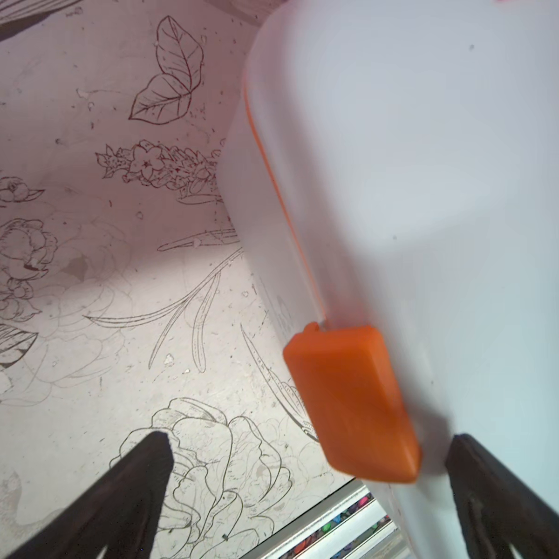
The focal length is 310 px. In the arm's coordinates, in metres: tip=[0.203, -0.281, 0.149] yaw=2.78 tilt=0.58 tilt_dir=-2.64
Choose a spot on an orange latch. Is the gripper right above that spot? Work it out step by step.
Orange latch: at (350, 401)
Spot straight below the gripper: (234, 344)
Error right in the image ≈ 0.009 m
Error up in the image ≈ 0.016 m, after correcting for the viewing angle (in raw pixels, the point is below the landing spot)
Image right, in the arm's axes = (cos(yaw), sin(yaw)) = (cos(2.78), sin(2.78)) = (-0.935, 0.354)
Image up, in the arm's axes = (-sin(yaw), cos(yaw)) = (-0.354, -0.935)
Move = error right × image right + error up × image up = 0.009 × (-0.935, 0.354) + 0.016 × (-0.354, -0.935) = (-0.014, -0.012) m
Goal = tip + move = (0.203, -0.281) + (-0.014, -0.012) = (0.189, -0.293) m
Length of the move = √((-0.014)² + (-0.012)²) = 0.018 m
Lined up (within 0.02 m)? 0.018 < 0.02, so yes
